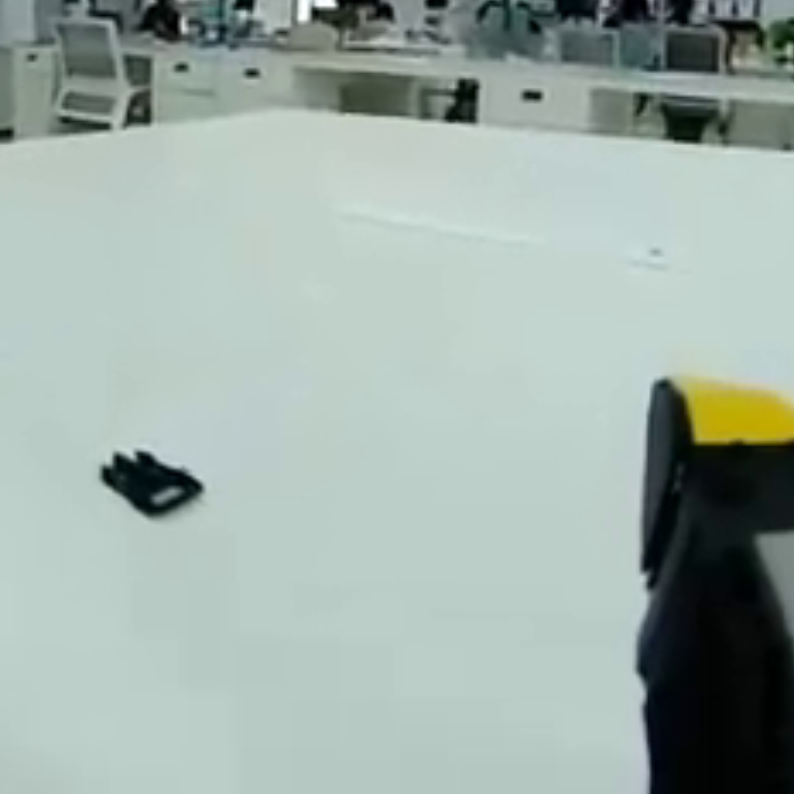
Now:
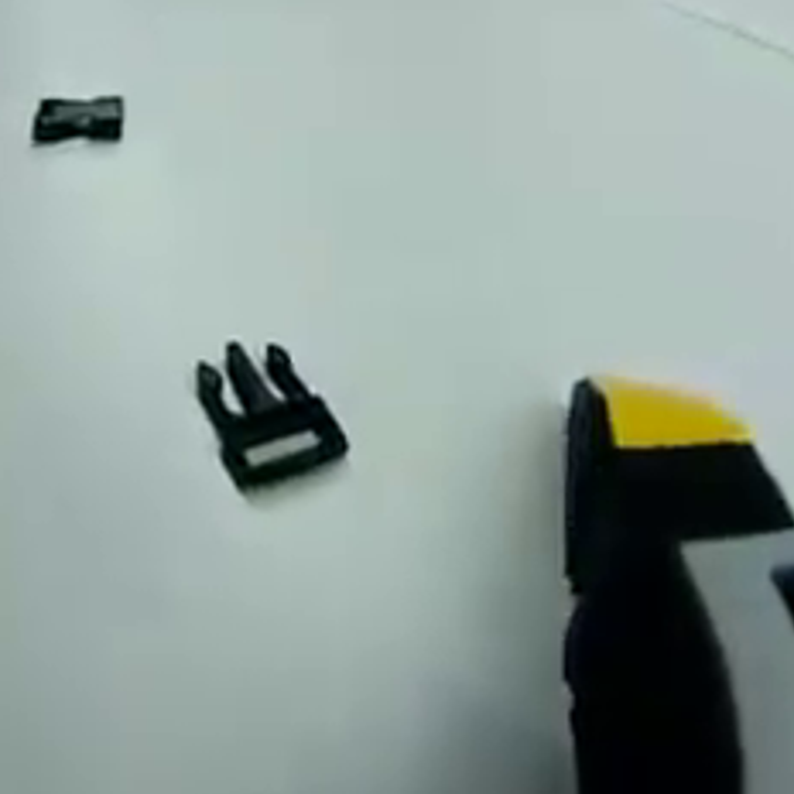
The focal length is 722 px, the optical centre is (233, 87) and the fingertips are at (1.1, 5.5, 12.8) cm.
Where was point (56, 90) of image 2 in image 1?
out of view
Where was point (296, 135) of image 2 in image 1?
[105, 346]
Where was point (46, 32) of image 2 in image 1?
out of view
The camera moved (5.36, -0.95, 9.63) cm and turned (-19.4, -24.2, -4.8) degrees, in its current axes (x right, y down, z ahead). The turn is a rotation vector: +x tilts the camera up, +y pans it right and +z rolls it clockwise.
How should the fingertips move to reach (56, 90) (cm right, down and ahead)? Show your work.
Same point in image 1: out of view, so can't triangulate
Estimated depth ≈ 26.2 cm
Right of the camera ≈ -6.6 cm
Down from the camera ≈ 0.1 cm
From the fingertips = (right, down, depth) - fingertips = (-6.6, 0.1, 26.2) - (1.1, 5.5, 12.8) = (-7.7, -5.4, 13.4) cm
Is that point where the fingertips would close? no
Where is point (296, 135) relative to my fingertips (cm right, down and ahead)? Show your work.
Same point in image 1: (105, 346)
Lens distortion: too large to triangulate
Estimated depth ≈ 23.0 cm
Right of the camera = (x - centre x) * depth / focal length = (296 - 233) * 23.0 / 722 = 2.0 cm
Down from the camera = (y - centre y) * depth / focal length = (135 - 87) * 23.0 / 722 = 1.5 cm
From the fingertips = (right, down, depth) - fingertips = (2.0, 1.5, 23.0) - (1.1, 5.5, 12.8) = (0.9, -4.0, 10.2) cm
Is that point where the fingertips would close? no
